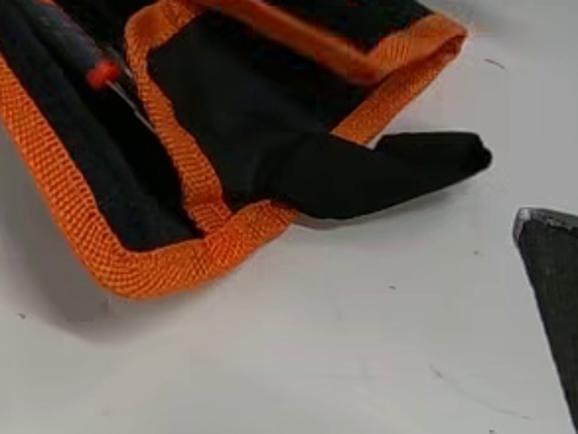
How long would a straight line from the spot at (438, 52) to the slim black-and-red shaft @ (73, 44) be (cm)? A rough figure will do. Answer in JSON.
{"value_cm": 10}

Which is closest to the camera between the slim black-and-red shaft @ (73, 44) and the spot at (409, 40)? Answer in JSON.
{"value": "slim black-and-red shaft @ (73, 44)"}

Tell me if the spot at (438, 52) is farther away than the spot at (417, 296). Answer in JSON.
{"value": true}

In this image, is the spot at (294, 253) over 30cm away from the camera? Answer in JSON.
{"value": false}

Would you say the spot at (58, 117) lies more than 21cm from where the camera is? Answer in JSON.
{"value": false}

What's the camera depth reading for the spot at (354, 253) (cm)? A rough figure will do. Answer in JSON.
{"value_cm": 19}

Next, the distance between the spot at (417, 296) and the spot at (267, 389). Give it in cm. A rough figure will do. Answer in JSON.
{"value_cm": 4}

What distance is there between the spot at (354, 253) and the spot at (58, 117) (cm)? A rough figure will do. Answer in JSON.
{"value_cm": 8}

